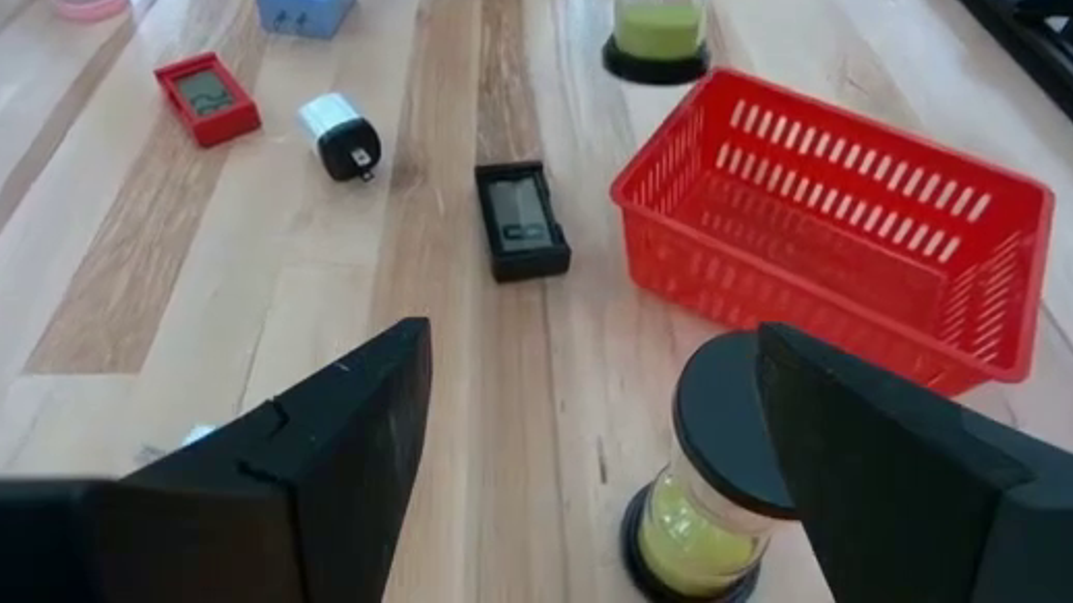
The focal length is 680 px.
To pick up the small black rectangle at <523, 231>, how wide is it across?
0.03 m
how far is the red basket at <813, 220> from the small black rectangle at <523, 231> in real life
0.15 m
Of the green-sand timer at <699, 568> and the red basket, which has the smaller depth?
The green-sand timer
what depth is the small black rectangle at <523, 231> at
0.31 m
